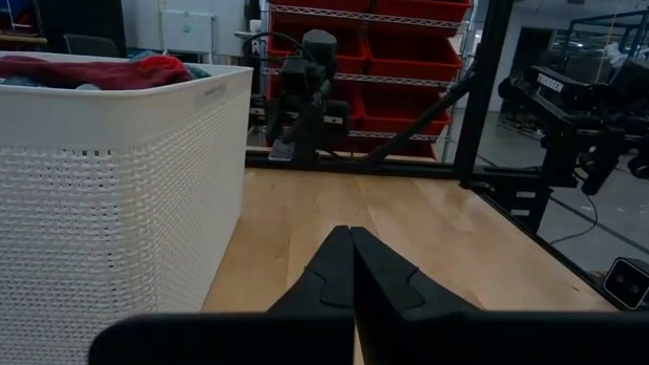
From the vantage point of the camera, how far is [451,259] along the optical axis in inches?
17.37

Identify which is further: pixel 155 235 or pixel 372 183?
pixel 372 183

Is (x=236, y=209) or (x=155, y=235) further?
(x=236, y=209)

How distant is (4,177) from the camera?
14.4cm

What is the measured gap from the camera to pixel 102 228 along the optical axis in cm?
15.8

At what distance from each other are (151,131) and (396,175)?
0.648 metres

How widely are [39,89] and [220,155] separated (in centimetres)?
18.6

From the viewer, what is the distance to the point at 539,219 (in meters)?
0.823

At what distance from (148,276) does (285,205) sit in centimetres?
37.3

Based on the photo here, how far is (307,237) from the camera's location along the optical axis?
46.3 cm

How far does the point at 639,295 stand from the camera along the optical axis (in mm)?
376

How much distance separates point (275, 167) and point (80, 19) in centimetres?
333.6

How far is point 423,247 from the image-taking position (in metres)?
0.468

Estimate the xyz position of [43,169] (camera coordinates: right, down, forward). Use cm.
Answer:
(-12.0, -0.6, 14.4)

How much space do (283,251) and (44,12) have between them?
3.684m

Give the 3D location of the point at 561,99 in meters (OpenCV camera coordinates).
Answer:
(0.486, -0.171, 0.694)

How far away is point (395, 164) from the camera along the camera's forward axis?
80.7cm

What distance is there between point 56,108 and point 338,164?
2.072 feet

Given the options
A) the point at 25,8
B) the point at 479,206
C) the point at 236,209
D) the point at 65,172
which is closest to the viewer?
the point at 65,172

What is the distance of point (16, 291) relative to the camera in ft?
0.547

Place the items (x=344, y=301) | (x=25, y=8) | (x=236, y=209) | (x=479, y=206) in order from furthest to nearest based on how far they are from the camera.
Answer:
(x=25, y=8) → (x=479, y=206) → (x=236, y=209) → (x=344, y=301)

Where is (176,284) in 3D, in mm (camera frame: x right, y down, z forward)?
(-101, 70, 231)
